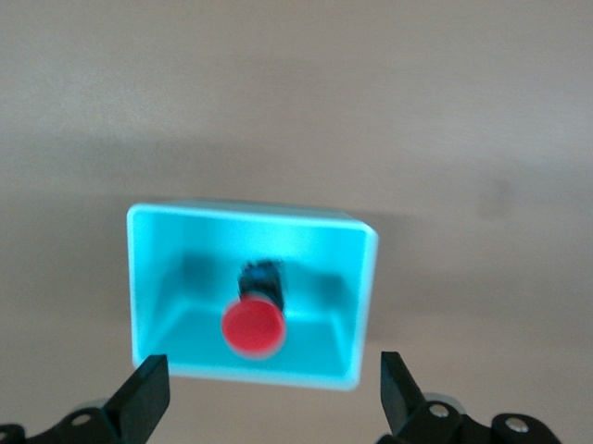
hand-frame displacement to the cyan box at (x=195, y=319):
2.9 inches to the left; 0.9 inches down; 4.6 inches forward
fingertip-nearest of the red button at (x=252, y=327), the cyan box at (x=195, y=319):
the red button
